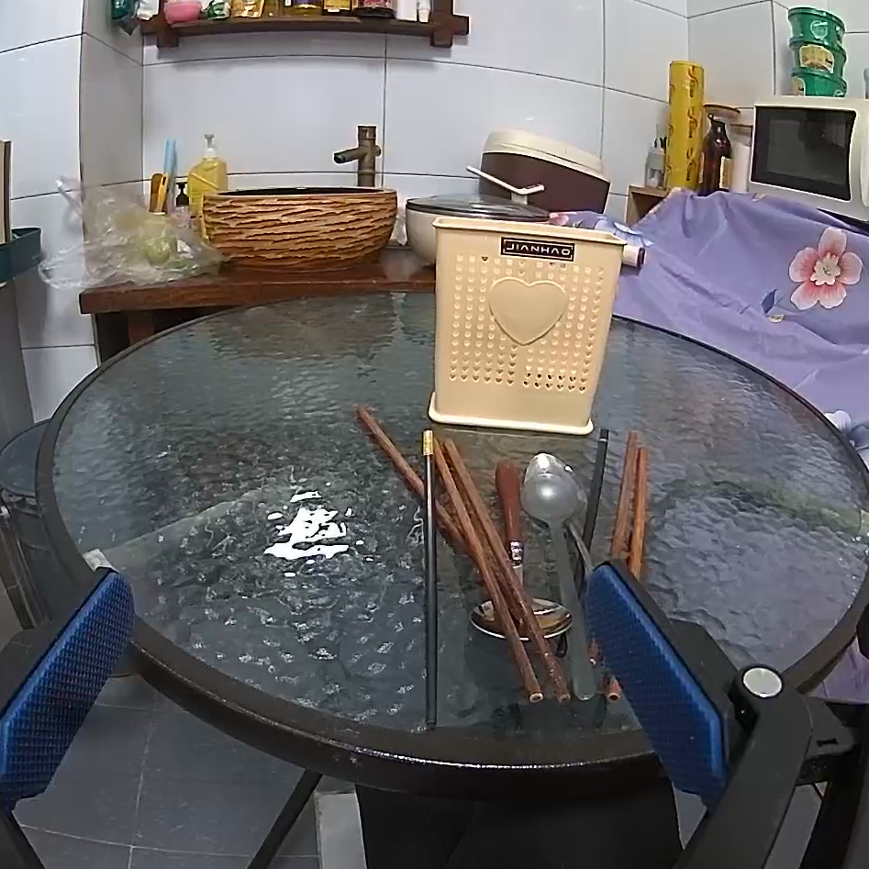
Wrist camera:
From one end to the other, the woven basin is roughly 35 centimeters.
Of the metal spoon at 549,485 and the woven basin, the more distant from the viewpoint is the woven basin.
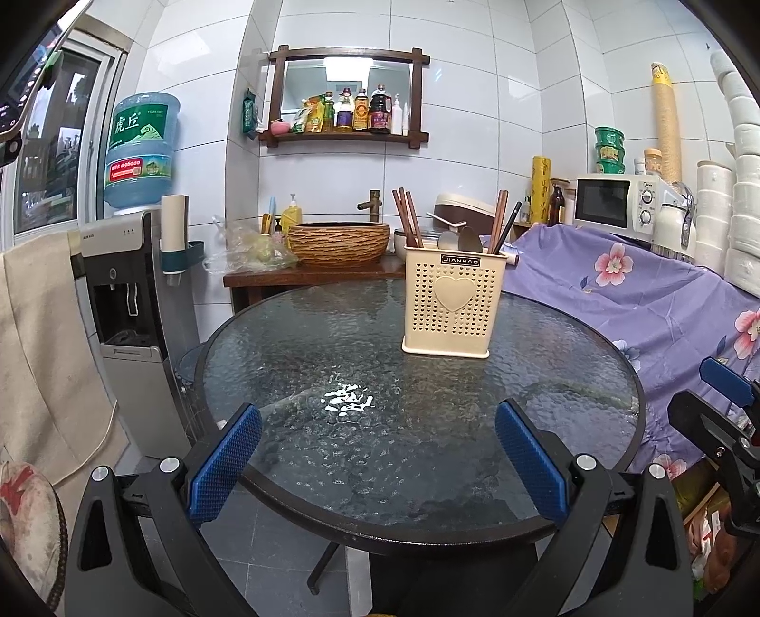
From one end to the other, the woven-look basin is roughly 35 centimeters.
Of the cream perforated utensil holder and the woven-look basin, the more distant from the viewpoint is the woven-look basin.
